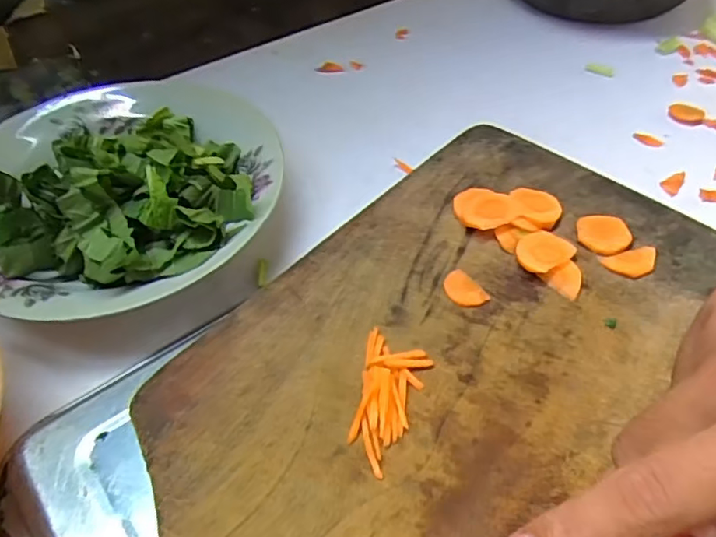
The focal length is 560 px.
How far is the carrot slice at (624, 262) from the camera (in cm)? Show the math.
Opposite edges: (602, 265), (656, 252)
Actual size ≈ 2.6 cm
Size in the image = √((656 - 602)² + (265 - 252)²) = 56 px
Depth = focal length × actual size / size in the image = 560 × 2.6 / 56 = 26.0 cm
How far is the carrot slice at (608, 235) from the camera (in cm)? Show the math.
Opposite edges: (577, 235), (632, 235)
Actual size ≈ 2.8 cm
Size in the image = 632 - 577 = 55 px
Depth = focal length × actual size / size in the image = 560 × 2.8 / 55 = 28.5 cm
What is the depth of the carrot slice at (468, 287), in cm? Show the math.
Opposite edges: (447, 274), (482, 305)
Actual size ≈ 2.1 cm
Size in the image = √((482 - 447)² + (305 - 274)²) = 47 px
Depth = focal length × actual size / size in the image = 560 × 2.1 / 47 = 25.0 cm
